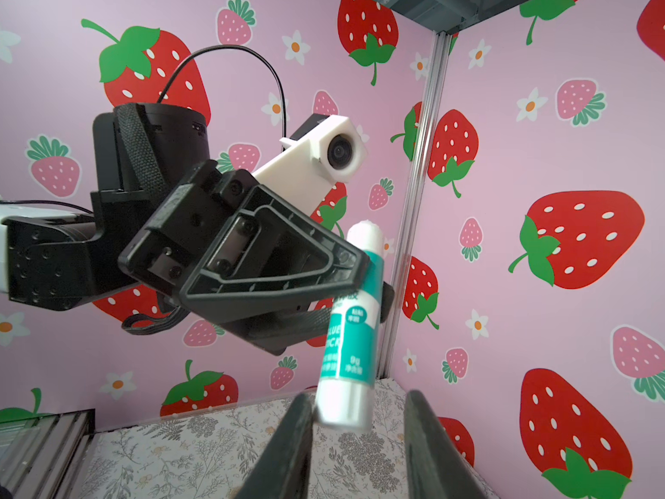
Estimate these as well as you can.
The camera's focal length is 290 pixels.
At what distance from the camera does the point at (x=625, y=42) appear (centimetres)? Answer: Depth: 42.5 cm.
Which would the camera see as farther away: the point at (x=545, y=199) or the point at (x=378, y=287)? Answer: The point at (x=545, y=199) is farther.
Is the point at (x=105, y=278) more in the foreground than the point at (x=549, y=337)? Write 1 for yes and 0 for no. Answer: 1
